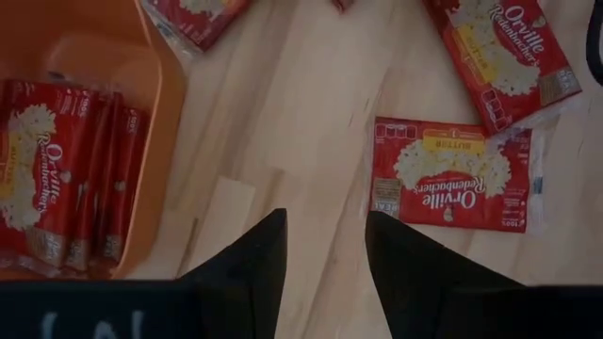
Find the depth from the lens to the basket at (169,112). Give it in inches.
11.1
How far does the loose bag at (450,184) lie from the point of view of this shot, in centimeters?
30.7
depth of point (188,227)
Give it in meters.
0.324
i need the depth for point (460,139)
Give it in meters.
0.307
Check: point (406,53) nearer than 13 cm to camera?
no
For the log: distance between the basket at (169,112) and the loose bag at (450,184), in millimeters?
282
